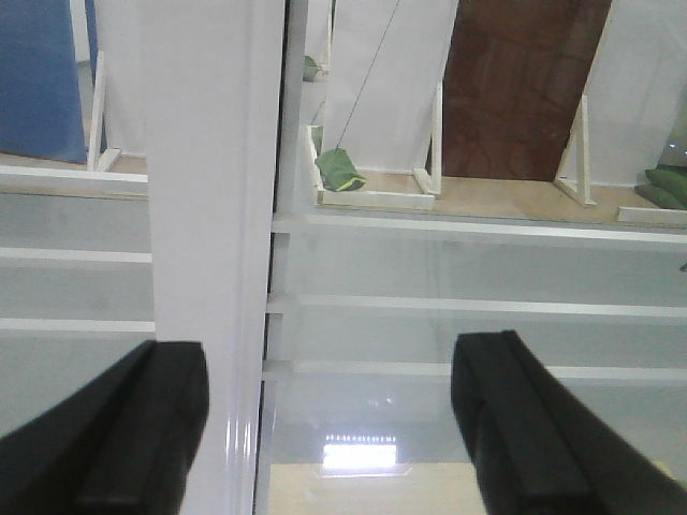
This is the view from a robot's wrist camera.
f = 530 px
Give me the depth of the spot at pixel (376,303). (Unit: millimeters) ~409 mm.
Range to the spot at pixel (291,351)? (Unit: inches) ~16.7 in.
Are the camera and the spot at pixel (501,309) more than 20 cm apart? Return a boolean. True
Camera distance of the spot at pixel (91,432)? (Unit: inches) ~3.2 in.
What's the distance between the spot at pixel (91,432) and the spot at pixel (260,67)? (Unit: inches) ~10.4 in.
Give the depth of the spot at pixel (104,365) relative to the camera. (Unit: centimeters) ~42.3 cm.
